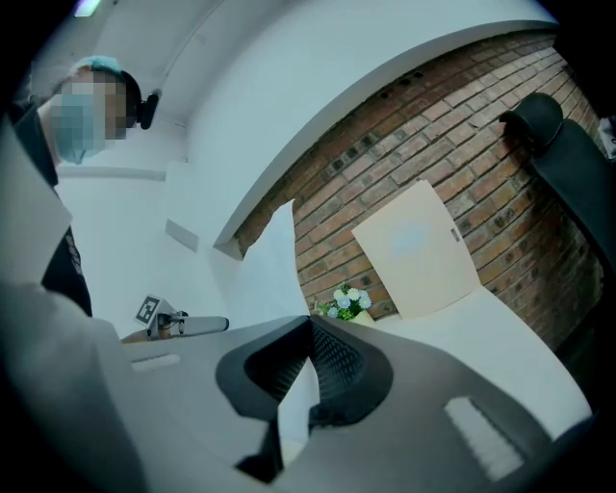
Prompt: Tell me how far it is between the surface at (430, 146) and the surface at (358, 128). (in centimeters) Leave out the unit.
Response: 25.2

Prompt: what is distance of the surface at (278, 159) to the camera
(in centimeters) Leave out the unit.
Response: 46.6

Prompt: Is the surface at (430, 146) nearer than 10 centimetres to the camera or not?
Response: no

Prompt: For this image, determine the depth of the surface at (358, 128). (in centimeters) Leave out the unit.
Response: 42.9

